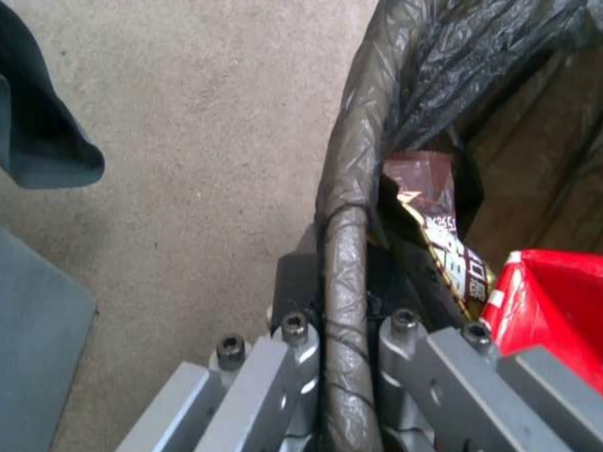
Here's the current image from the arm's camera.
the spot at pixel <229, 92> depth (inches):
16.9
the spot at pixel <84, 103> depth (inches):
16.0
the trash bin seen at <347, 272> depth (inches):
4.2
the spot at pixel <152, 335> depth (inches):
13.4
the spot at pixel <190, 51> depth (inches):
17.3
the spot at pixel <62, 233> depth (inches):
14.3
